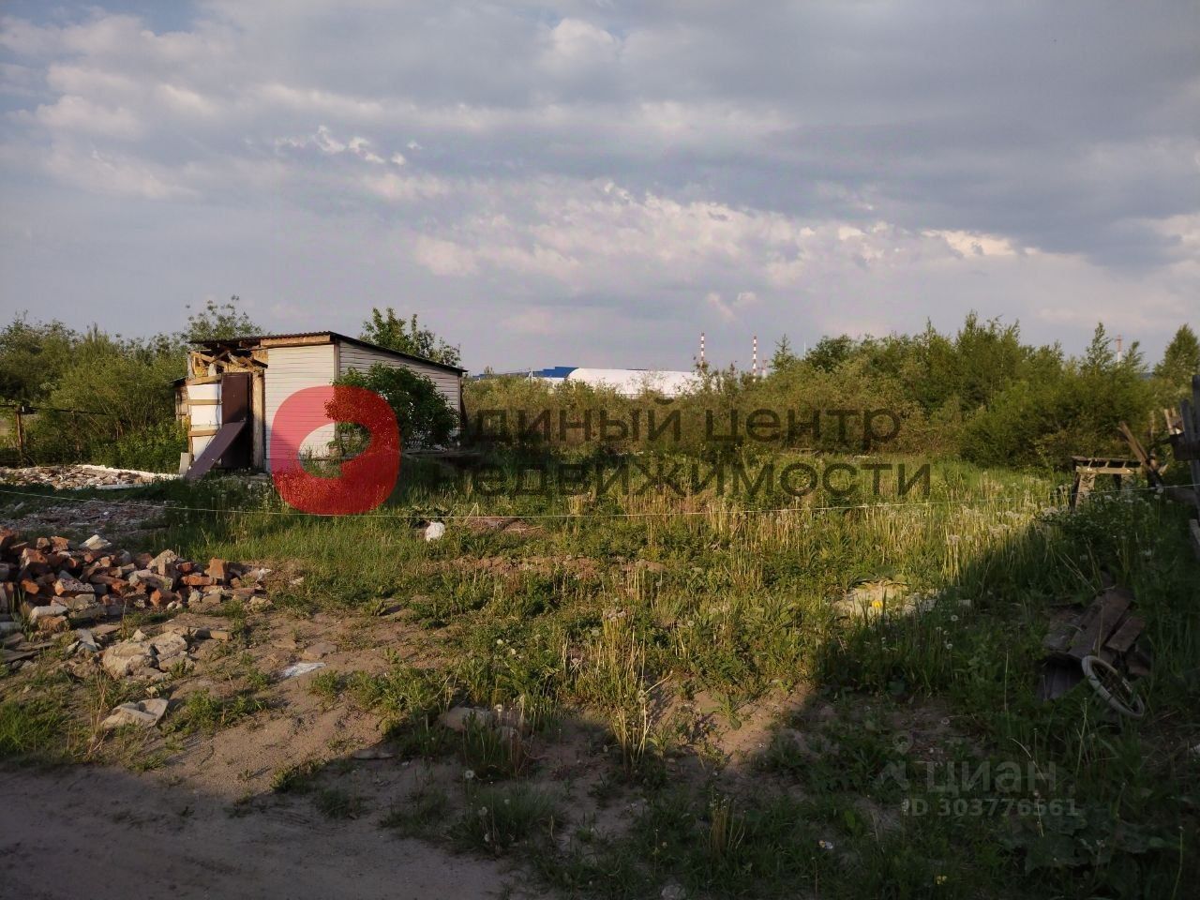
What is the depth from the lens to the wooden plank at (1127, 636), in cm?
419.1
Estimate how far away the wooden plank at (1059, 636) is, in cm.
446.9
